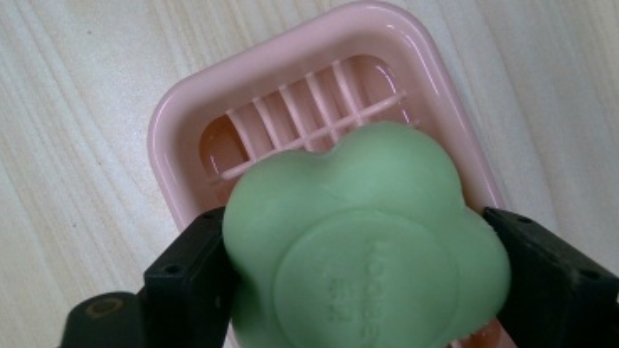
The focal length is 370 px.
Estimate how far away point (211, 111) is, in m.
0.103
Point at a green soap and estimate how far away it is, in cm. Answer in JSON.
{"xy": [370, 263], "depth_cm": 6.5}
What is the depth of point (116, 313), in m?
0.062
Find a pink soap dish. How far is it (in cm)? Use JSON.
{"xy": [350, 71], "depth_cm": 11.3}
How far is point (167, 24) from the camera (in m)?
0.131
